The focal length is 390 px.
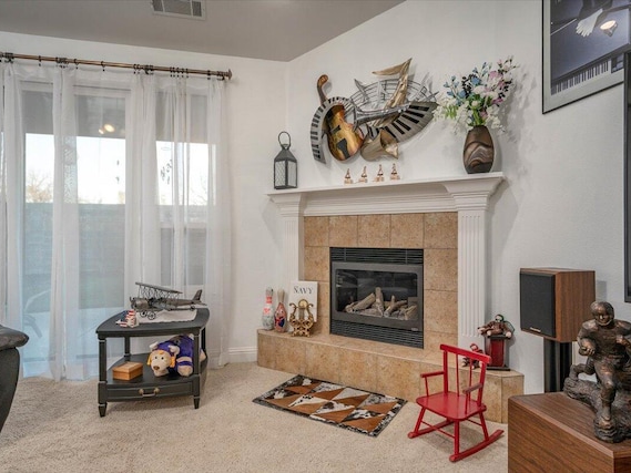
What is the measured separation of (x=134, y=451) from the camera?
2.06m

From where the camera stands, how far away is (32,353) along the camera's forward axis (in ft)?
10.1

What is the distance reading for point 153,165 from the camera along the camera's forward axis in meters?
3.25

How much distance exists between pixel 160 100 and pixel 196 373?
2.28 m

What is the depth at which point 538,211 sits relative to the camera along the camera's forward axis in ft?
7.43

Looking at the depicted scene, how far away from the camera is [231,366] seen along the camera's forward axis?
3399 millimetres

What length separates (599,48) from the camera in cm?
186

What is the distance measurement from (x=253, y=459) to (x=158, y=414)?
845 millimetres

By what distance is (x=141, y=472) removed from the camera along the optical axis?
6.15 feet

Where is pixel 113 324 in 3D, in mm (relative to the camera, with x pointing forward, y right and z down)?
(2646, -1379, 598)

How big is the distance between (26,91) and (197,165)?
1.43 m

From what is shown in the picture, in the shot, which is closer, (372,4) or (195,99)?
(372,4)

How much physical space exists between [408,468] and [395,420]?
48 centimetres

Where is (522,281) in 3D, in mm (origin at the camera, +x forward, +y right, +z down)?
(1980, 1048, 230)

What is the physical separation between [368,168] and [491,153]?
988mm

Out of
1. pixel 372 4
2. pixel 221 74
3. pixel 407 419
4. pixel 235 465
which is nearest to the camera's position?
pixel 235 465

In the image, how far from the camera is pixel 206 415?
2.46 meters

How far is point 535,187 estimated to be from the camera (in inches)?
89.8

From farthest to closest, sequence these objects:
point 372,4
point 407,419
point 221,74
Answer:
point 221,74 > point 372,4 > point 407,419

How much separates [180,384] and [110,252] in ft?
4.46

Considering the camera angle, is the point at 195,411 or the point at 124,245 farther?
the point at 124,245

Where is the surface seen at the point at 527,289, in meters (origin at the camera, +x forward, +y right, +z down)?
(1.93, 1.04, 0.26)

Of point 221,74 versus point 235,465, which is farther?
point 221,74
